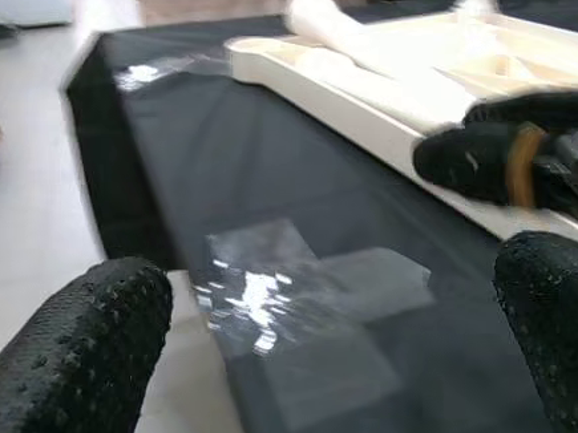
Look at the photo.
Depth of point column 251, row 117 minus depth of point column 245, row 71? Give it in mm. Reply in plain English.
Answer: Depth difference is -76mm.
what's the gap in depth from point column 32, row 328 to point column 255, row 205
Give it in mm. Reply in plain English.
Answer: Looks like 303mm.
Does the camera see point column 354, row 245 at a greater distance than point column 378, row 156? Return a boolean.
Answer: False
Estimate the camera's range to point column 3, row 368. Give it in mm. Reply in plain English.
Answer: 65mm, roughly.
